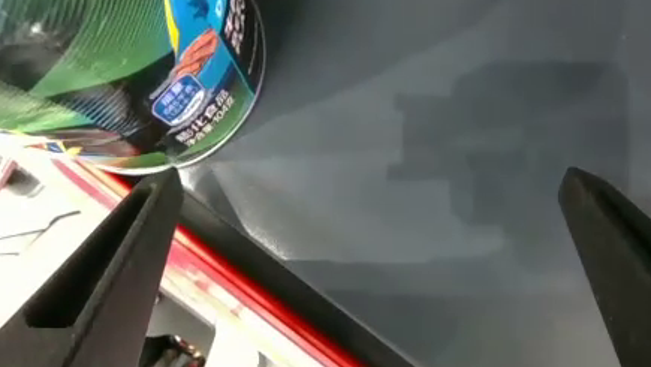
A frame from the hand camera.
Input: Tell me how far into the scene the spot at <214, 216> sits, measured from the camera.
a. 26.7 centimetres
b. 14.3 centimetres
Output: b. 14.3 centimetres
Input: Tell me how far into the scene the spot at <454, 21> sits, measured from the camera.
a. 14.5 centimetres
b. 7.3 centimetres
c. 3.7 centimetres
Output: a. 14.5 centimetres
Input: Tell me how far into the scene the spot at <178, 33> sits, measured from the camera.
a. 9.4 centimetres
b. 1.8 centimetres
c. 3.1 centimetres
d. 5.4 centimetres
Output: a. 9.4 centimetres
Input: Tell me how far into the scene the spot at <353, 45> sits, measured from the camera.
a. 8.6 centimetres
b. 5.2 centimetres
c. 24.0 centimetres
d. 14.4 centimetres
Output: d. 14.4 centimetres
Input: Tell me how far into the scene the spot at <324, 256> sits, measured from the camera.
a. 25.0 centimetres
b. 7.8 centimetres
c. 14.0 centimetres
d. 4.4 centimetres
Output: c. 14.0 centimetres
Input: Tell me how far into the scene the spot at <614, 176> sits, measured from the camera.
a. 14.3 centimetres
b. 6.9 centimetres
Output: a. 14.3 centimetres
